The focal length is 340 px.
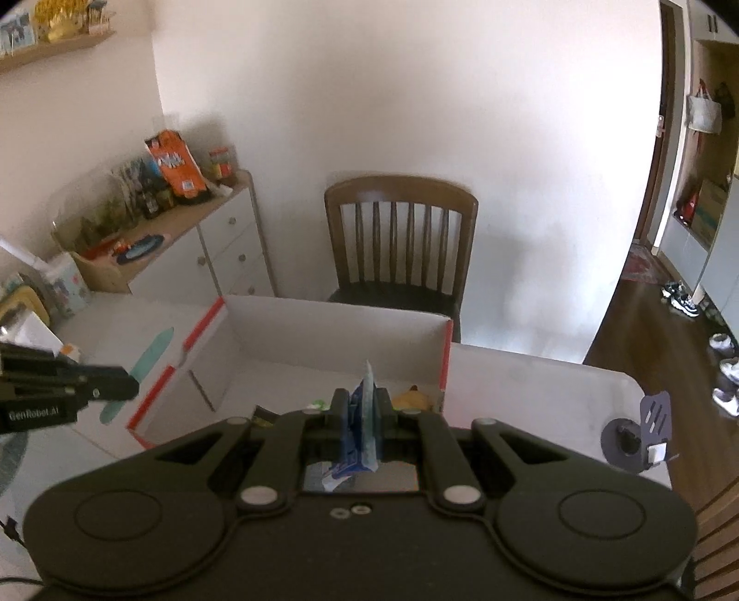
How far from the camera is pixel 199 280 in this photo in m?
0.900

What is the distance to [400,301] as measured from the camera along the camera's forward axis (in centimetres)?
108.6

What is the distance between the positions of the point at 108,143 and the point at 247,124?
475 mm

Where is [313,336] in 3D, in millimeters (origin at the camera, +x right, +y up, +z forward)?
(-57, -24, 409)

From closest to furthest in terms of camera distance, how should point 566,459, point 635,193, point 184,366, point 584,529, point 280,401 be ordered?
point 584,529, point 566,459, point 184,366, point 280,401, point 635,193

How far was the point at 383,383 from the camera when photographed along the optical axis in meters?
0.423

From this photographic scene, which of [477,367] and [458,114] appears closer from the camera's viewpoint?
[477,367]

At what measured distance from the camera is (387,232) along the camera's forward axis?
3.509 feet

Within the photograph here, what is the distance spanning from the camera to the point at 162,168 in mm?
885

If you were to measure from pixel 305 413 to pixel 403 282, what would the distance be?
1.078 metres

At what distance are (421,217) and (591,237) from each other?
0.562 m

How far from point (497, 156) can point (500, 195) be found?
4.73 inches

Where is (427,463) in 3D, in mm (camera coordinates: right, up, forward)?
(14, -32, 70)

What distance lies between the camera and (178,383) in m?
0.330

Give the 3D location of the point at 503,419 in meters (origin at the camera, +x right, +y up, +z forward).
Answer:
(0.166, -0.121, 0.369)

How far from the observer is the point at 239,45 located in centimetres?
76.7

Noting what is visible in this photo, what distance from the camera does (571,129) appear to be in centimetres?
71.5

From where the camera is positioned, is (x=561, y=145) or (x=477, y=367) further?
(x=561, y=145)

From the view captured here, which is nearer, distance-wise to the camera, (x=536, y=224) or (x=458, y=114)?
(x=458, y=114)

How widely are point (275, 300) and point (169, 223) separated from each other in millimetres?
698

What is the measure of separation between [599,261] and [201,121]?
1.434 metres

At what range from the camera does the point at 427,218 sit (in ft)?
3.282

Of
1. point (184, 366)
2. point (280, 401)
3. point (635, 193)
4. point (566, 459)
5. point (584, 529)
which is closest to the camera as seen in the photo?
point (584, 529)
